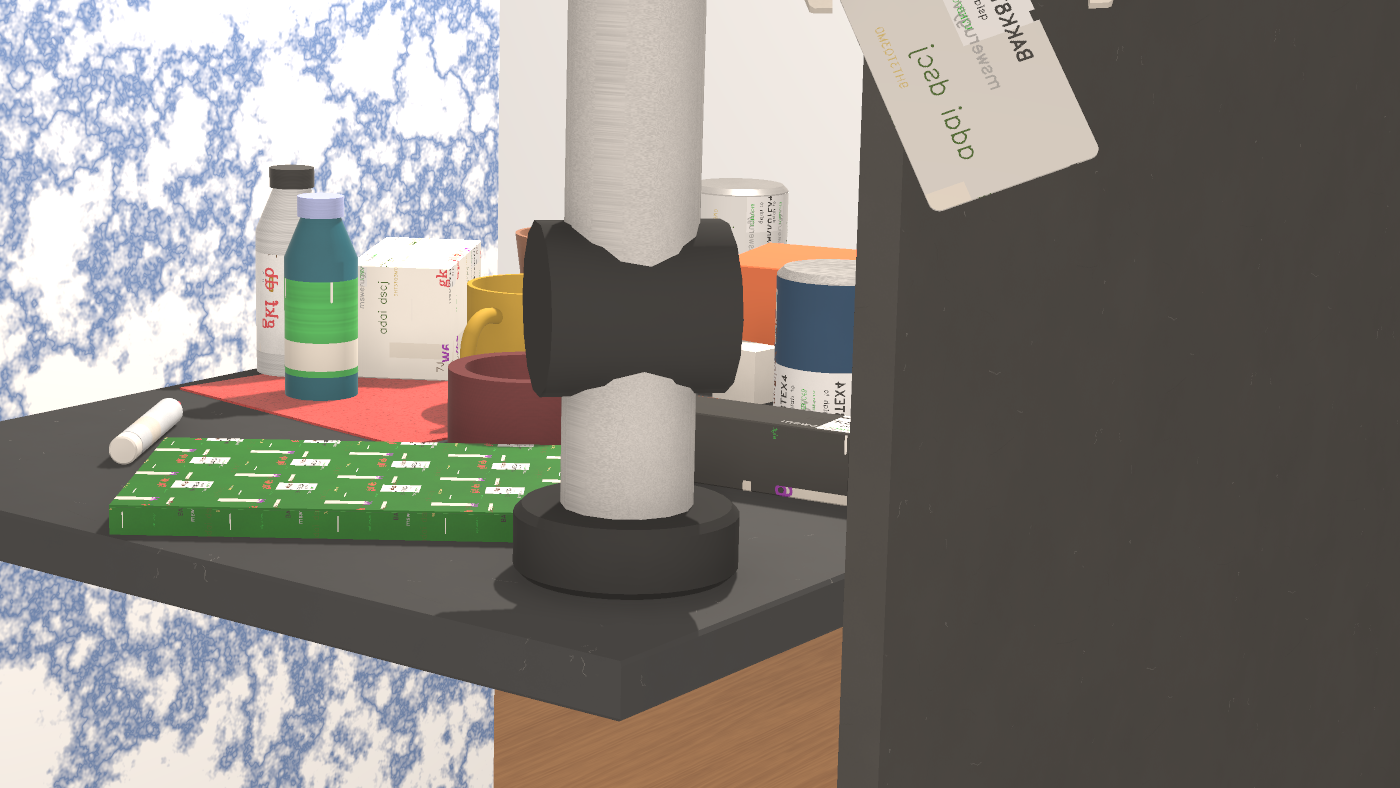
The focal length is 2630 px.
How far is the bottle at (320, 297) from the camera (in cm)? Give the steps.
True size ≈ 13.3 cm
Edge pixels: (320, 193), (320, 400)
Size in the image = 400 − 193 = 207 px
Distance = focal length × true size ÷ size in the image = 2630 × 13.3 ÷ 207 = 169.0 cm
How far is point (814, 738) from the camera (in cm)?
377.6
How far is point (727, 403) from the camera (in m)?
1.529
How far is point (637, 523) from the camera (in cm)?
128.1
